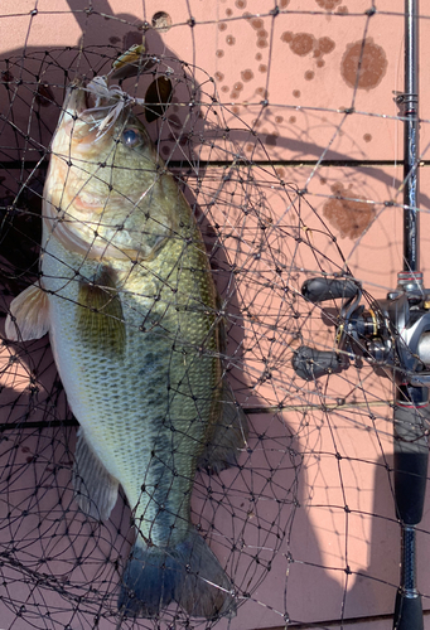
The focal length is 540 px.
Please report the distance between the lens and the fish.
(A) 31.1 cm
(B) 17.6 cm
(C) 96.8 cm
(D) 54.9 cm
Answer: A
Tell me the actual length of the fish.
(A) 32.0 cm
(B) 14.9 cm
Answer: A
